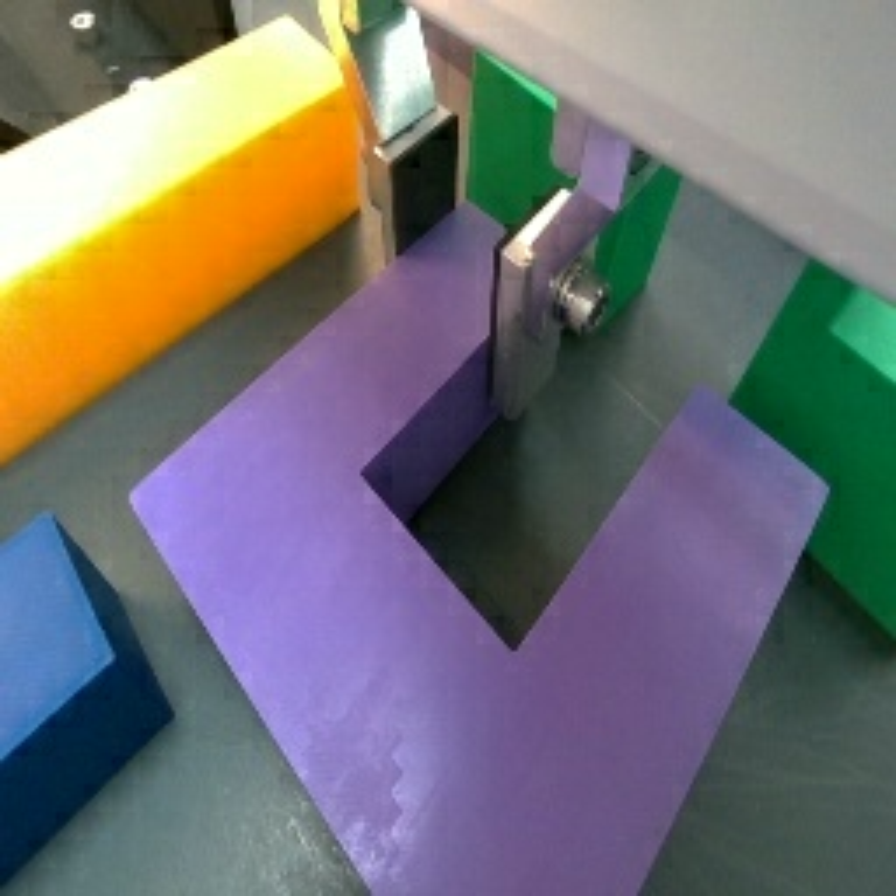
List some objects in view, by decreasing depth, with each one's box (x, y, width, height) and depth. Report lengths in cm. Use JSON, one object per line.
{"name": "green block", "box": [466, 52, 213, 263], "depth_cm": 17.0}
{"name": "yellow block", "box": [0, 18, 357, 444], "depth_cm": 14.0}
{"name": "green block", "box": [732, 262, 164, 375], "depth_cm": 12.2}
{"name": "blue block", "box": [0, 514, 172, 372], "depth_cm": 9.4}

